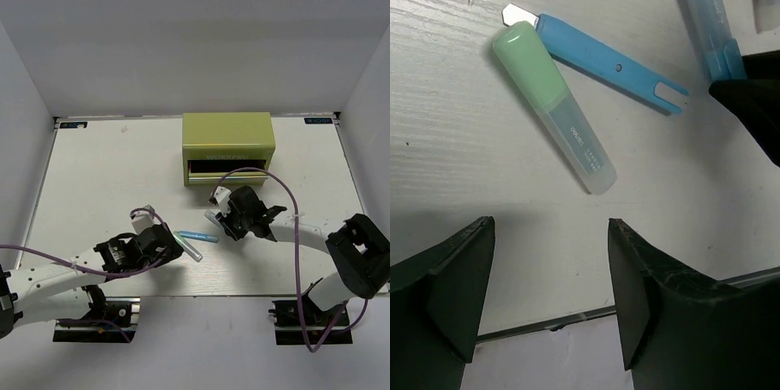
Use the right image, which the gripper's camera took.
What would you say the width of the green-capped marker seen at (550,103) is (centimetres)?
I'd estimate 2 cm.
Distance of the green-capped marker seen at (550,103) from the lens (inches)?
About 7 in.
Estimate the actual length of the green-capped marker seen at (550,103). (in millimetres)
Somewhere around 117 mm.
